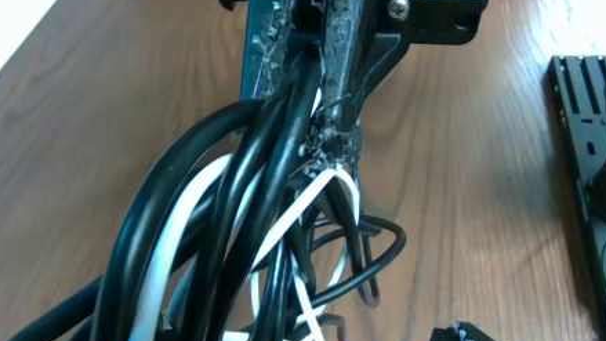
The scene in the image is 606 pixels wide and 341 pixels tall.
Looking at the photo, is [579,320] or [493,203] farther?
[493,203]

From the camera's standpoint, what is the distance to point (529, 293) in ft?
1.210

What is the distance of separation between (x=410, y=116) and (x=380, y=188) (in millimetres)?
106

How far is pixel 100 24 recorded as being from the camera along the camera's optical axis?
0.701 metres

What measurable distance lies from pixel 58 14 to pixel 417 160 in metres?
0.625

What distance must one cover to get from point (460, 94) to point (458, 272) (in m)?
0.226

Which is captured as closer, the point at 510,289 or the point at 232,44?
the point at 510,289

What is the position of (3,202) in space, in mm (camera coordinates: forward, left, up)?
(499, 334, -36)

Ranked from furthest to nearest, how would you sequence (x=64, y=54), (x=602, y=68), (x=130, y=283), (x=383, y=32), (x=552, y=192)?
(x=64, y=54) → (x=602, y=68) → (x=552, y=192) → (x=383, y=32) → (x=130, y=283)

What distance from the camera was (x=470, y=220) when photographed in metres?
0.418

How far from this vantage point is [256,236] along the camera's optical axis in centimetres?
7.6

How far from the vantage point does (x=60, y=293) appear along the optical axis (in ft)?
1.381

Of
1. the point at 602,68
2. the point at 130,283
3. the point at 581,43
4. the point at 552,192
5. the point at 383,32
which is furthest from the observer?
the point at 581,43

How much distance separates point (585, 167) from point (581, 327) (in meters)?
0.147

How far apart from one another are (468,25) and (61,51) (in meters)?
0.671

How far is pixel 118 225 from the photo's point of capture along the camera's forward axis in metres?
0.462

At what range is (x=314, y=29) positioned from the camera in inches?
4.10

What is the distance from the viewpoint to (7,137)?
1.852 feet

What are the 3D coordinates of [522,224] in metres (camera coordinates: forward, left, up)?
(0.409, -0.203, -0.050)

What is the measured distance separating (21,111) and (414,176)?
1.674ft

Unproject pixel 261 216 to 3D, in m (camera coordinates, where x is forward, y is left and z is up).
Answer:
(0.076, 0.007, -0.008)

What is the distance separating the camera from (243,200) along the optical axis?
7.7cm
